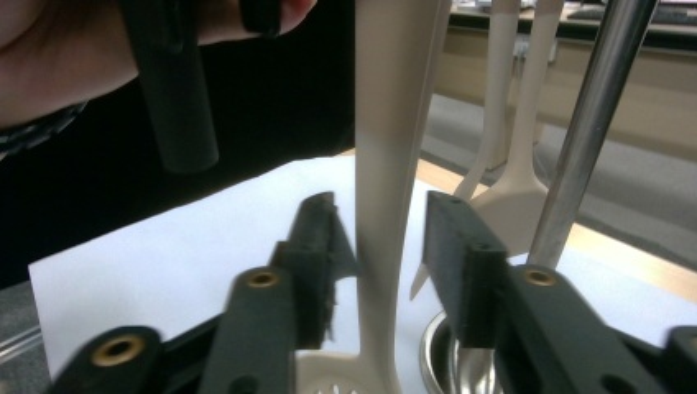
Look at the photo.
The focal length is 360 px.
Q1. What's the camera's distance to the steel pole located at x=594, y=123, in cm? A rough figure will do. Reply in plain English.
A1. Roughly 18 cm from the viewpoint.

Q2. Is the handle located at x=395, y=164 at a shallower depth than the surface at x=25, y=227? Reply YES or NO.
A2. YES

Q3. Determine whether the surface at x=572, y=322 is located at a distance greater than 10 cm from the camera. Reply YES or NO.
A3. NO

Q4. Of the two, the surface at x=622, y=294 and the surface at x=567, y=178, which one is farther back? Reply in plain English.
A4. The surface at x=622, y=294 is farther.

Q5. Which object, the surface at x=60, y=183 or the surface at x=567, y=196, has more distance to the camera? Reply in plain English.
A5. The surface at x=60, y=183 is further away.

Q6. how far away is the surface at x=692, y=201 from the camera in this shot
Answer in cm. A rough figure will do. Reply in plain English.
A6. It's roughly 156 cm from the lens.

